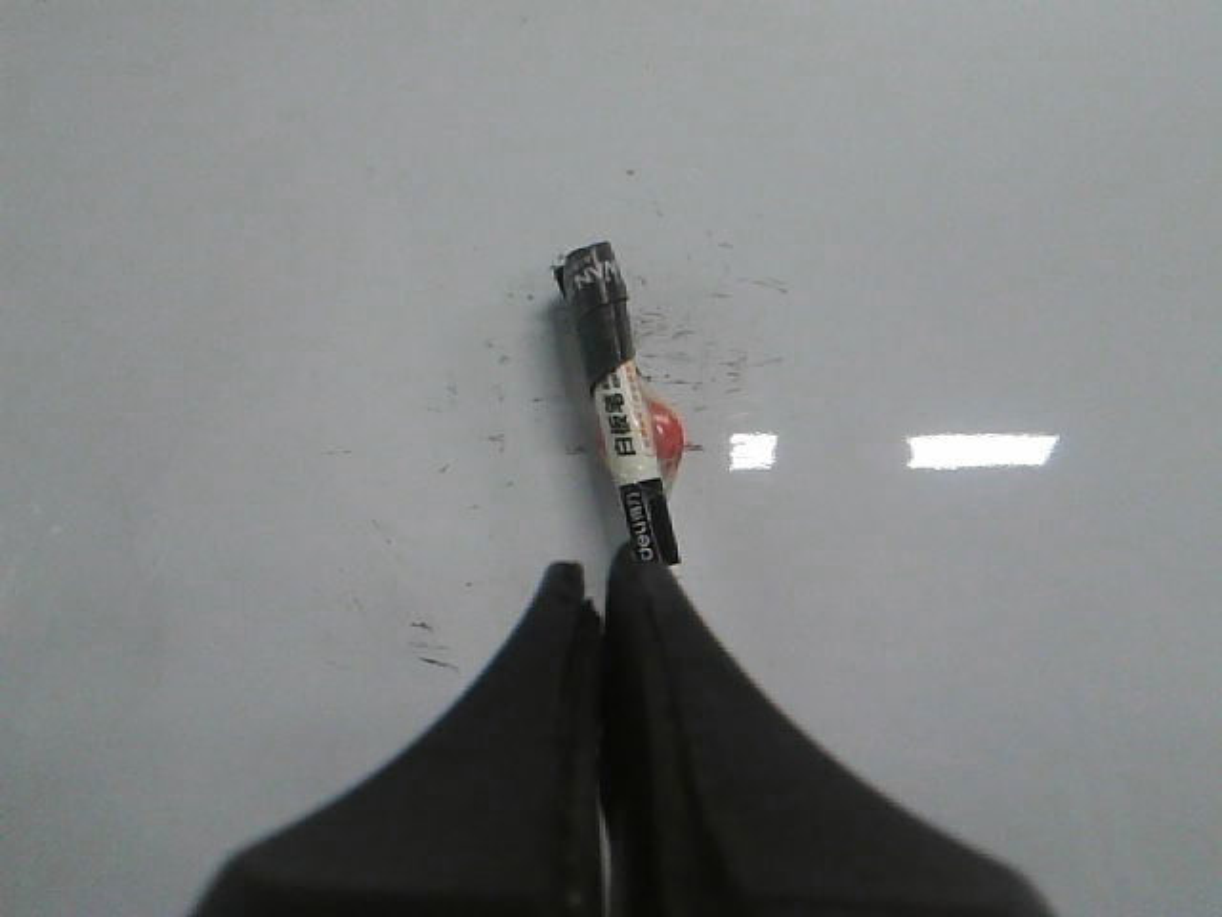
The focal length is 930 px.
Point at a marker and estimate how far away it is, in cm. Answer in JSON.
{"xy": [587, 276], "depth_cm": 29.8}
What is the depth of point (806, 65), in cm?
32.6
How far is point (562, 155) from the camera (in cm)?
32.8
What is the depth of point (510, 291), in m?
0.324
